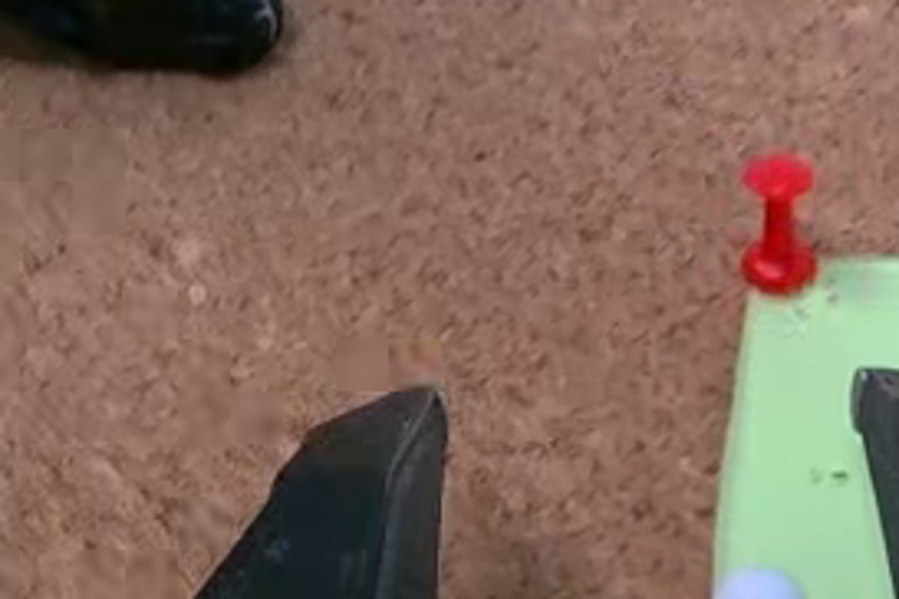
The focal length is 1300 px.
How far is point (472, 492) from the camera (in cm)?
11.8
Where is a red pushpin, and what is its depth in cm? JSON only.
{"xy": [778, 261], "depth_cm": 12.9}
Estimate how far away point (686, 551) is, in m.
0.112
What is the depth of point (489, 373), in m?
0.127
